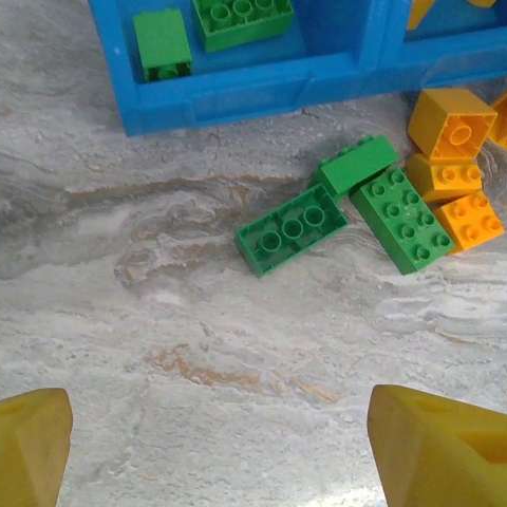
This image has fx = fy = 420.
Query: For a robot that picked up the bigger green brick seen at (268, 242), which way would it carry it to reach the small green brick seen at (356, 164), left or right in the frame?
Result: right
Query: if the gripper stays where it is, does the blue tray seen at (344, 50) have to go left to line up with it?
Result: Yes
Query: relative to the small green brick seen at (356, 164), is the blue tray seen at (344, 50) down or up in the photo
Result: up
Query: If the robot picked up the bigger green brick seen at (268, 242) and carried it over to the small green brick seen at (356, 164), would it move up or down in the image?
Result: up
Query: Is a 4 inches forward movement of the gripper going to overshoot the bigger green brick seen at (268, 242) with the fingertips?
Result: No
